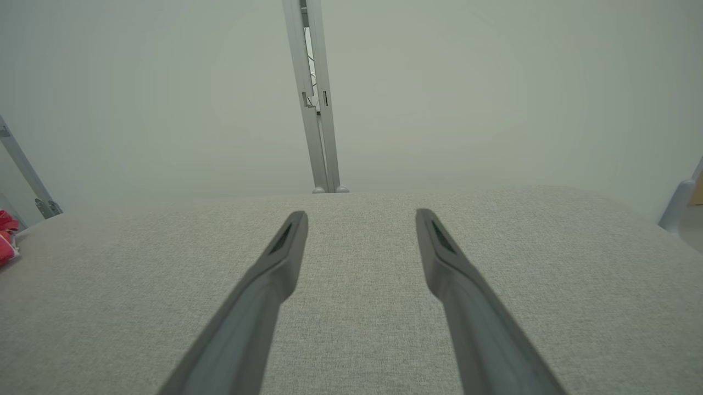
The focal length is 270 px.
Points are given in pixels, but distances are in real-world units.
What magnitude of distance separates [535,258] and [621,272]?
0.078 meters

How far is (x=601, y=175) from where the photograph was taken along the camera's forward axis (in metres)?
0.688

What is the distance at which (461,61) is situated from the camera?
0.601m

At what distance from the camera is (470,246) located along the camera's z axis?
12.24 inches

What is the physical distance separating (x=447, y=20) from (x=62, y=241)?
80.4cm

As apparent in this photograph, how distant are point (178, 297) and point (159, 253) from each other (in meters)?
0.102

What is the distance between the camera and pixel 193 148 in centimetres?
76.2

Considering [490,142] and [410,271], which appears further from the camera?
[490,142]

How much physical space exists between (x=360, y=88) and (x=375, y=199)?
0.337 meters

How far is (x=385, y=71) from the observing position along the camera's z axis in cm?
62.5

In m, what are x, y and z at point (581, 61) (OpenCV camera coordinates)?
(0.503, -0.298, 0.577)

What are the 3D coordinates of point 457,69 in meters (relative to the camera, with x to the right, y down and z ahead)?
(0.238, -0.287, 0.610)

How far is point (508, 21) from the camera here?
558 mm

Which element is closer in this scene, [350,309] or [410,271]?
[350,309]

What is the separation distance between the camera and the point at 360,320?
0.778 ft

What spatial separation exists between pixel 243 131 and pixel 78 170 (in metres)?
0.608

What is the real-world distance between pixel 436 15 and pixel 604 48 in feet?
1.213

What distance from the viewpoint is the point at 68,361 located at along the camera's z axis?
222 mm

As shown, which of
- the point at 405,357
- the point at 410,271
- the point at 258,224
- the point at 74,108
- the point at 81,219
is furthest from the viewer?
the point at 74,108

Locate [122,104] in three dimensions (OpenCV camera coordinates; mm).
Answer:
(-630, -253, 721)

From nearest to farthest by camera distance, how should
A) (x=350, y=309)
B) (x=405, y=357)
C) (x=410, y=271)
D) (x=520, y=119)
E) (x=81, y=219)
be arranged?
(x=405, y=357)
(x=350, y=309)
(x=410, y=271)
(x=81, y=219)
(x=520, y=119)

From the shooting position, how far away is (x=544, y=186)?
0.443 m

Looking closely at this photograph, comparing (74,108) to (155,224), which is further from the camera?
(74,108)
